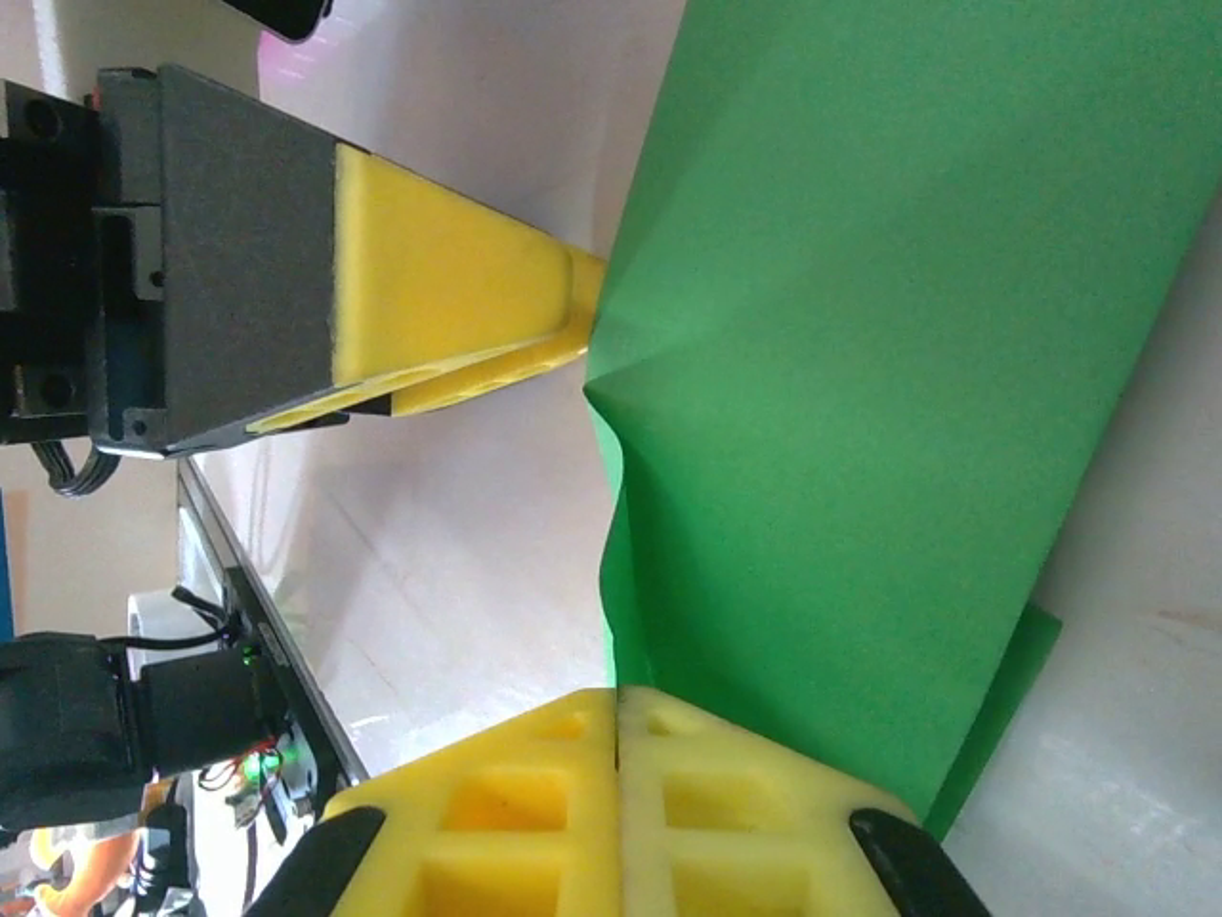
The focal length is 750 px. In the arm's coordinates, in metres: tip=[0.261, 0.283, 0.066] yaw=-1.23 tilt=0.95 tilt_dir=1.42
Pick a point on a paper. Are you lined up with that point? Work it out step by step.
Paper: at (898, 344)
Going straight down, the gripper lands at: (843, 650)
Error right in the picture ≈ 0.008 m
Error up in the picture ≈ 0.049 m
Picture right, in the arm's axes = (cos(yaw), sin(yaw)) = (cos(-1.23), sin(-1.23)) = (0.334, -0.942)
Picture up, in the arm's axes = (-sin(yaw), cos(yaw)) = (0.942, 0.334)
Move = error right * picture right + error up * picture up = 0.008 * (0.334, -0.942) + 0.049 * (0.942, 0.334) = (0.049, 0.009) m
Target = tip + move = (0.261, 0.283) + (0.049, 0.009) = (0.310, 0.292) m
Distance to move = sqrt(0.049^2 + 0.009^2) = 0.050 m
Lined up (within 0.02 m)? 0.050 >= 0.02, so no
